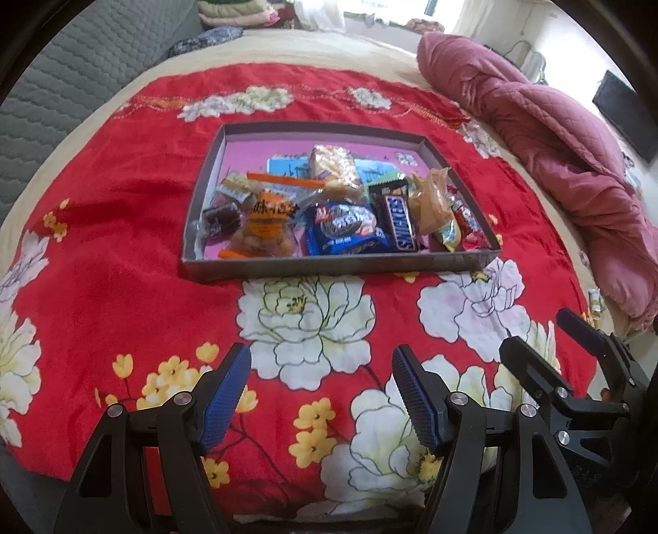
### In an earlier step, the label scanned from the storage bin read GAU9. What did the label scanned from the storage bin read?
The label scanned from the storage bin read GAU9.

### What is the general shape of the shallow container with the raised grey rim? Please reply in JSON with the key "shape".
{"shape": "rectangular"}

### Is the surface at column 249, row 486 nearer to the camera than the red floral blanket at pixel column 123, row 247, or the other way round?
The surface at column 249, row 486 is in front.

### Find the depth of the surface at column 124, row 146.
25.9 centimetres, roughly.

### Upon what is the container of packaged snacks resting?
On a red floral blanket

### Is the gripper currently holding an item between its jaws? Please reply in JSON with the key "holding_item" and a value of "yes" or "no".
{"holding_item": "no"}

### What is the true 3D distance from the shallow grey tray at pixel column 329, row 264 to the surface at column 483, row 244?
I'd say 16.2 centimetres.

